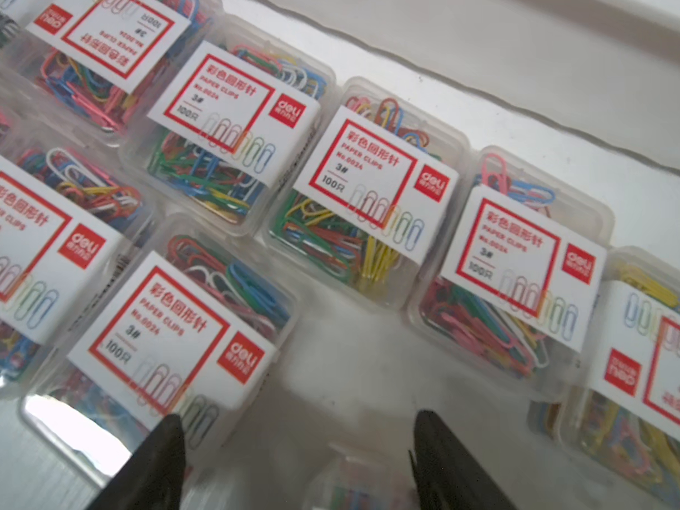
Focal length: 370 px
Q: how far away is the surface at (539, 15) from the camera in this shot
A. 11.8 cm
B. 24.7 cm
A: A
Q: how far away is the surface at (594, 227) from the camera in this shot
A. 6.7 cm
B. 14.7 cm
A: B
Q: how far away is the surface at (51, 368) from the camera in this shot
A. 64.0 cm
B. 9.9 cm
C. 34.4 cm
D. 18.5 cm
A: B
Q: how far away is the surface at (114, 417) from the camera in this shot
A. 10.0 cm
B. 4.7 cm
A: A
